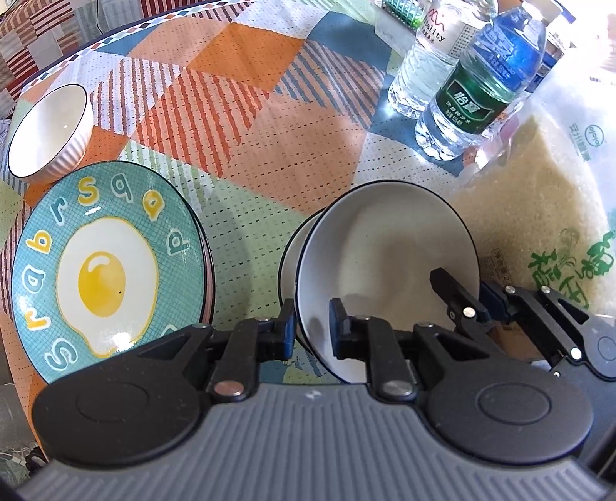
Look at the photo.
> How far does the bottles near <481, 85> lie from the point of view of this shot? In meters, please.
0.193 meters
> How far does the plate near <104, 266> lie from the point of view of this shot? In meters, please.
0.193 meters
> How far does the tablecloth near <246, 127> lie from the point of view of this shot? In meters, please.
0.279 meters
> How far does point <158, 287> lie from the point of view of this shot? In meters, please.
0.198 meters
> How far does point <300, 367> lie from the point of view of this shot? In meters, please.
0.221 meters
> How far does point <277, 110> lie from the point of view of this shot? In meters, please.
0.291 meters
